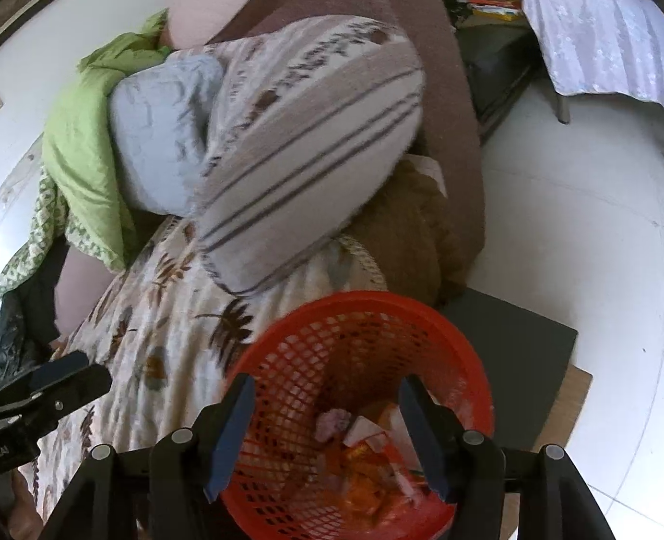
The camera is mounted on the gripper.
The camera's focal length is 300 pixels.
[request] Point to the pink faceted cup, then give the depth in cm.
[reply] Not visible
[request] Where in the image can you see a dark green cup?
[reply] Can't see any dark green cup
[request] Find the distance between the red basket at <283, 348> and the camera.
[reply] 25.4 cm
